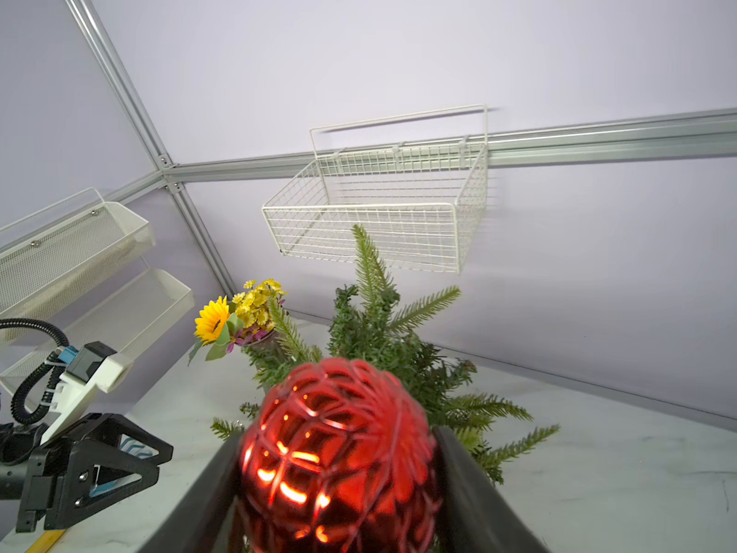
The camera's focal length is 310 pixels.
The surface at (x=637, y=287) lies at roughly 453 mm from the camera.
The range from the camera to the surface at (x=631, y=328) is 492 mm.
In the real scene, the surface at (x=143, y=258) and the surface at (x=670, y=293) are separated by 975 mm, point to point.
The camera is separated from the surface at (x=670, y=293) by 441 mm.
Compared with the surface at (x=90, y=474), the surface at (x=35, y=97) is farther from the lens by 244 mm.
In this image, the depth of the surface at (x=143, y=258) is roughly 703 mm.
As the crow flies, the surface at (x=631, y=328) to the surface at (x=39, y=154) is 1052 mm.
